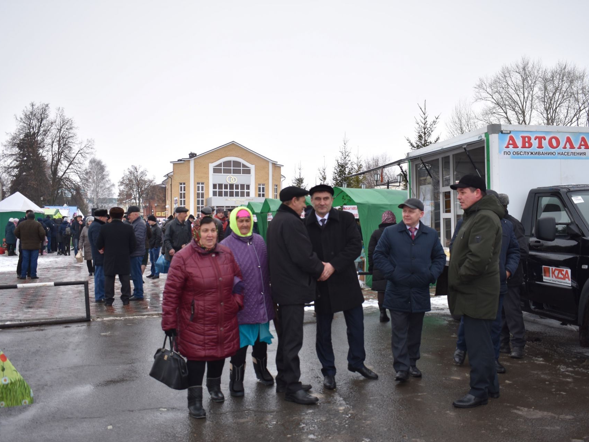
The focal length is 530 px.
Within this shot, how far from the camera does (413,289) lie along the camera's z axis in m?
5.54

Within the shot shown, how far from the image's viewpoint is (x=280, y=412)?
4736 millimetres

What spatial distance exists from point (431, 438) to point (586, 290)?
118 inches

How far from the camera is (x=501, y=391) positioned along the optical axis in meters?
5.26

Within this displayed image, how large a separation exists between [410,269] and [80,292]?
9.93 m

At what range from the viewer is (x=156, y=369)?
4.47 metres

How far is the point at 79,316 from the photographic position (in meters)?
9.41

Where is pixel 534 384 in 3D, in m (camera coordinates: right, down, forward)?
(2.49, 1.69, 5.48)

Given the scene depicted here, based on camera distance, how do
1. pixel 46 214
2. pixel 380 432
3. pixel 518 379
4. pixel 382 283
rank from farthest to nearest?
pixel 46 214 → pixel 382 283 → pixel 518 379 → pixel 380 432

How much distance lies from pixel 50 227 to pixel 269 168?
1819 inches

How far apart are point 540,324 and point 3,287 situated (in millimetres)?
8519

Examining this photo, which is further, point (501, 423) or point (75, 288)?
point (75, 288)

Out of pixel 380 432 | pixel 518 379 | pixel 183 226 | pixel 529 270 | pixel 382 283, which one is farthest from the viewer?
pixel 183 226

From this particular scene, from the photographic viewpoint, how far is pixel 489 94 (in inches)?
1787

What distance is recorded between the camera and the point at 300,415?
183 inches

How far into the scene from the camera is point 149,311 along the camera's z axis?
1020cm

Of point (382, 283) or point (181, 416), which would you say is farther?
point (382, 283)

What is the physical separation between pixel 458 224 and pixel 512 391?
1.86 m

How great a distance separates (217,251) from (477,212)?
7.90 ft

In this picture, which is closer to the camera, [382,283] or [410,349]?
[410,349]

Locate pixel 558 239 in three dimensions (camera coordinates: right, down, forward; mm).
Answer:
(3283, 227, 6564)

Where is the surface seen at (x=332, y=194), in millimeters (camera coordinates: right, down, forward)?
(395, -275, 5489)

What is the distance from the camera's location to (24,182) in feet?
190
